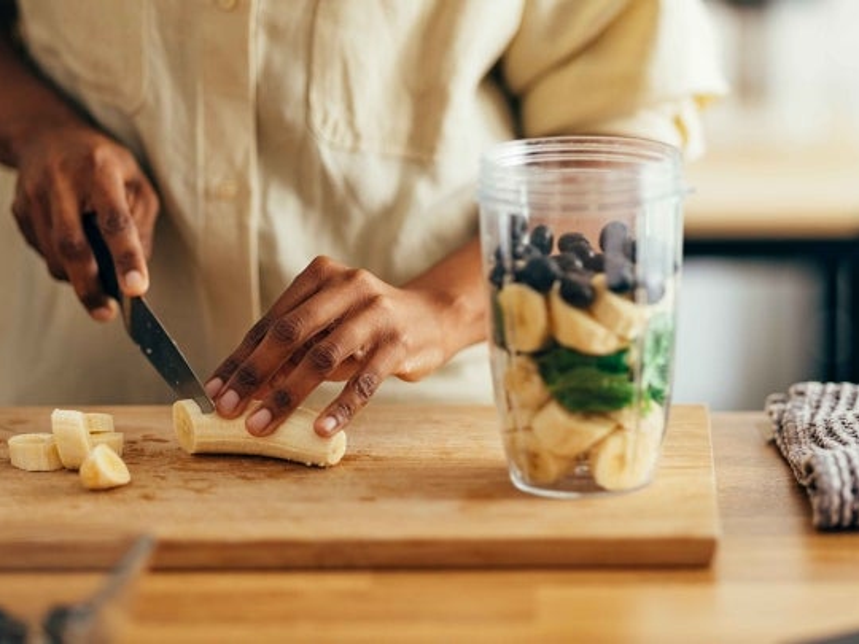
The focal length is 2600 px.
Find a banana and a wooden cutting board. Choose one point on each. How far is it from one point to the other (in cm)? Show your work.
Banana: at (256, 446), depth ≈ 127.8 cm
Wooden cutting board: at (252, 501), depth ≈ 122.2 cm
Difference across the image ≈ 2.4 cm
Depth difference = 127.8 − 122.2 = 5.6 cm
Straight-line distance = √(difference across the image² + depth difference²) = √(2.4² + 5.6²) = 6.1 cm
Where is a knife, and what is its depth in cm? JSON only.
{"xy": [147, 326], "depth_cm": 134.3}
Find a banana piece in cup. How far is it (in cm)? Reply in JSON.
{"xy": [629, 452], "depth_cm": 121.2}
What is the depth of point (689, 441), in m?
1.298
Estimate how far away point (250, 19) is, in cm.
140.2
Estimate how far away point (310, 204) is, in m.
1.446
